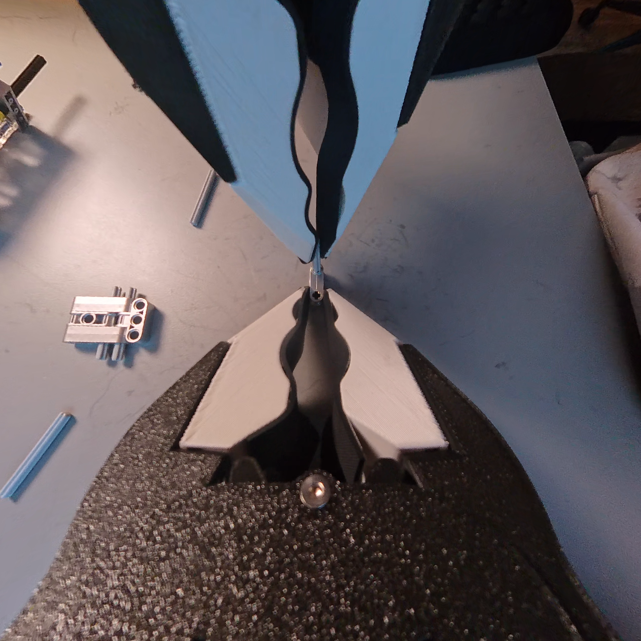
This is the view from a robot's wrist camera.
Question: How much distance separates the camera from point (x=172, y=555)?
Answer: 4.4 centimeters.

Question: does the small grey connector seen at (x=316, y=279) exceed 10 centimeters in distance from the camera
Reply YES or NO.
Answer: YES.

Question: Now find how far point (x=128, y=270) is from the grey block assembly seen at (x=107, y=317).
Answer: 3.1 centimeters.

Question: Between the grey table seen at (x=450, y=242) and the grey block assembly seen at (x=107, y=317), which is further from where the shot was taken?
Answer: The grey table.

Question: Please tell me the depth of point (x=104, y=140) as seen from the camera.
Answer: 17.6 centimeters.

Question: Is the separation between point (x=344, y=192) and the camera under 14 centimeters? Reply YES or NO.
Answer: YES.

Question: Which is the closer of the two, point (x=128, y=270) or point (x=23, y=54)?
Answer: Point (x=128, y=270).

